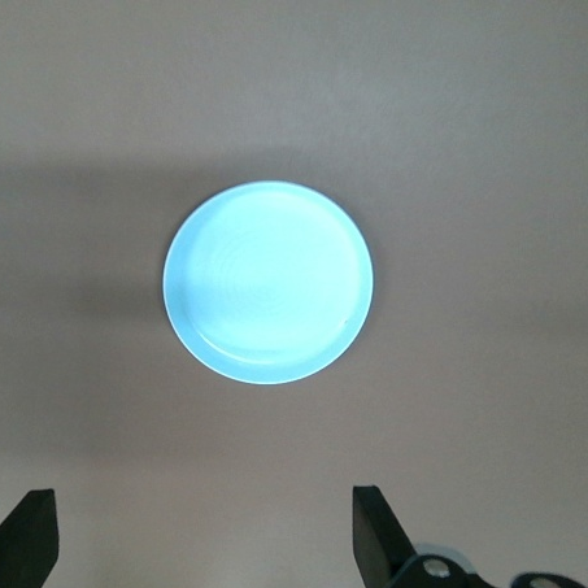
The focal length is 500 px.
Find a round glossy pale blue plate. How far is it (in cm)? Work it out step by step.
Pixel: (268, 273)
Endpoints: (164, 282), (373, 282)
Size in the image = 373 - 164 = 209 px
True size ≈ 18.8 cm
Depth = focal length · true size / size in the image = 500 · 18.8 / 209 = 45.0 cm
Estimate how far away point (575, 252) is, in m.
0.451
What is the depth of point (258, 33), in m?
0.401
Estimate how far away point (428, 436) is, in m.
0.510
